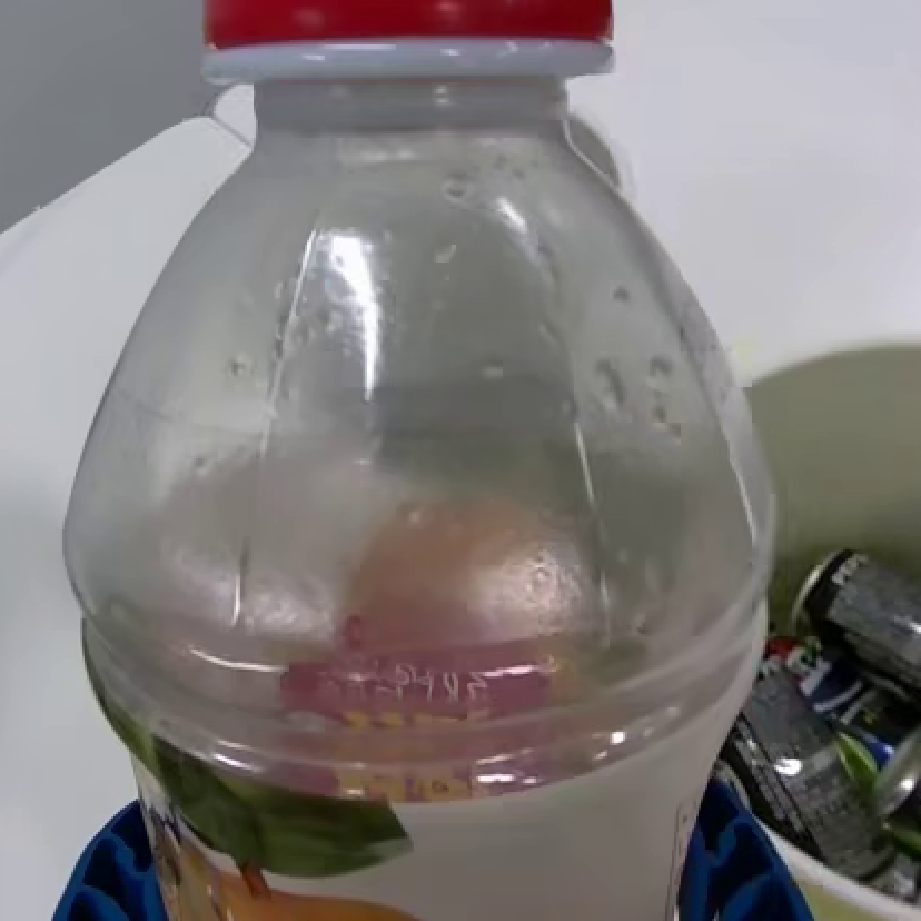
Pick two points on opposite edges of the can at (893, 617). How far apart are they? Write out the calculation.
Physical span: about 4.4 cm
Opposite edges: (872, 666), (911, 579)
Span in the image = sqrt((911 - 872)^2 + (666 - 579)^2) = 95 px
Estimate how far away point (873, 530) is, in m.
0.403
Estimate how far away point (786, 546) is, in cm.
41.5
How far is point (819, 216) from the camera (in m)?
0.658
